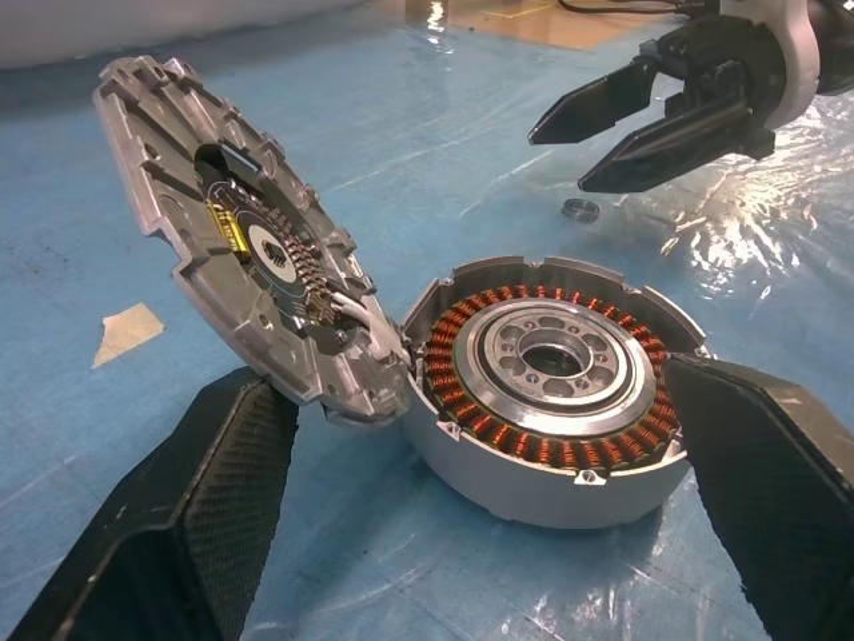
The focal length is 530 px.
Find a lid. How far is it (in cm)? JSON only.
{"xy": [268, 267], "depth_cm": 11.0}
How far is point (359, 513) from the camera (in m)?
0.15
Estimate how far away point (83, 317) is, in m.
0.21
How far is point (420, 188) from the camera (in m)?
0.31
